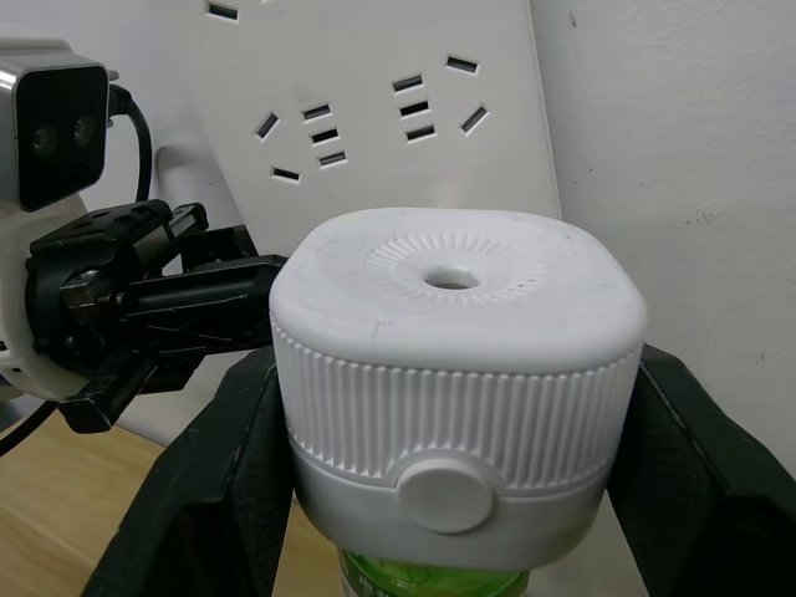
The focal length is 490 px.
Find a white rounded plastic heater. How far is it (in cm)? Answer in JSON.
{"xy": [460, 347], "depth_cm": 6.0}
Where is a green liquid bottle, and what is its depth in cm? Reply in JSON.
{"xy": [368, 577], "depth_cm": 8.2}
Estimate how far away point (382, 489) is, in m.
0.068
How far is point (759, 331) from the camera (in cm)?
16.0
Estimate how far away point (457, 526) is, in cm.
6.8
